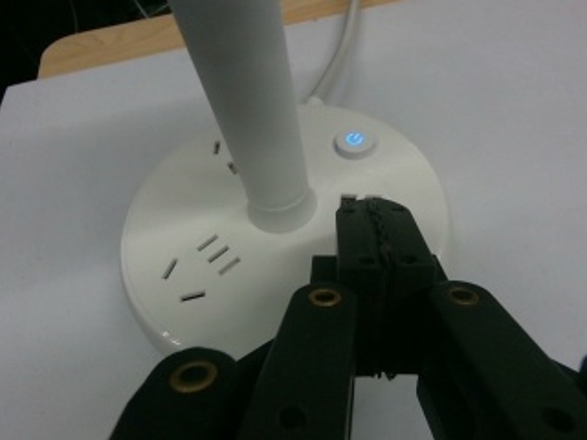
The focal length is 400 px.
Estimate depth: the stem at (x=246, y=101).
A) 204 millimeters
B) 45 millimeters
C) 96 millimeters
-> C)
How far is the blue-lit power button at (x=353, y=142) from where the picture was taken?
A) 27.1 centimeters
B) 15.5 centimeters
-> B)
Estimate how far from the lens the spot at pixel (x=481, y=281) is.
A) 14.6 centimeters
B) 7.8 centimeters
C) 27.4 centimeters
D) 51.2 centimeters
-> A)
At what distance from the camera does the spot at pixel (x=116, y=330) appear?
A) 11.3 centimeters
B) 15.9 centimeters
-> B)
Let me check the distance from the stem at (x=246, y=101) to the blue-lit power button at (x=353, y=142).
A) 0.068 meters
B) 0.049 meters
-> A)
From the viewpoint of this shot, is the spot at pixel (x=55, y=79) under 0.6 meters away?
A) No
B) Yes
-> B)
